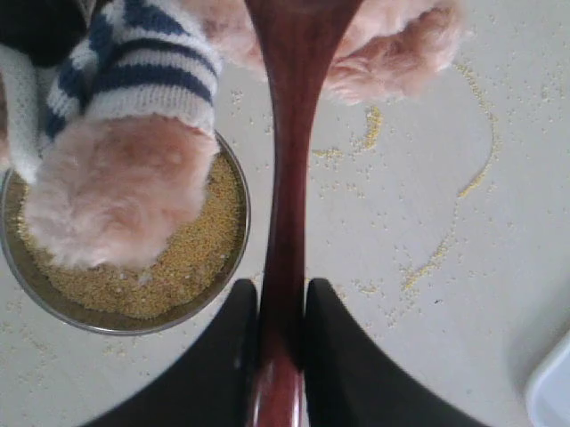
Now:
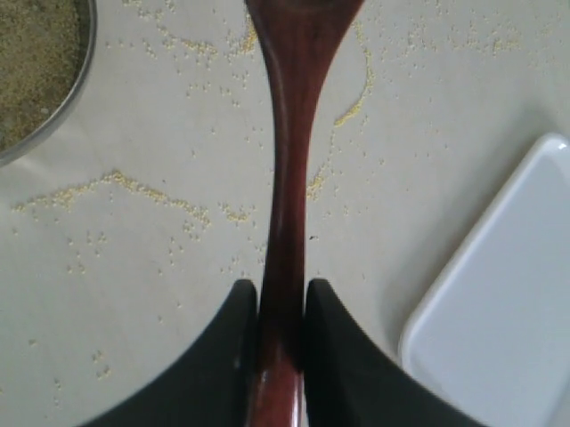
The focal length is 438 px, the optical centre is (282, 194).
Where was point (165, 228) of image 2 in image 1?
hidden
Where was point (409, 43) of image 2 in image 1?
[543, 97]
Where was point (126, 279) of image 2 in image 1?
hidden
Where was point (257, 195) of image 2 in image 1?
[384, 270]
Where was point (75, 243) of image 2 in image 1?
hidden
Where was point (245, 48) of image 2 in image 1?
[367, 145]
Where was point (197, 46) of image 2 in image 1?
[325, 154]
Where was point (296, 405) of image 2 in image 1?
moved
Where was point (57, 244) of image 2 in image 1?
hidden
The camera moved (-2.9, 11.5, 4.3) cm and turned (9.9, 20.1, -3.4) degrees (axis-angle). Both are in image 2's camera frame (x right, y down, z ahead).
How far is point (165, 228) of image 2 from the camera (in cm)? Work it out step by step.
Same point in image 1: hidden, so can't triangulate
Depth ≈ 25.4 cm
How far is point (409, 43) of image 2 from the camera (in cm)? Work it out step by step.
Same point in image 1: (543, 97)
Lens distortion: small
With the camera's turn undone = (543, 97) rotated by (-9.9, -20.1, 3.4) degrees = (364, 191)
Shift in y = 191 − 43 = 148 px
Pixels from centre = 191 − 194 = -3 px
Depth = (focal length × move down − pixels from centre × move ahead) ÷ shift = (438 × 11.5 − (-3) × 4.3) ÷ 148 = (5037 − (-12.9)) ÷ 148 = 5049.9 ÷ 148 = 34.1 cm
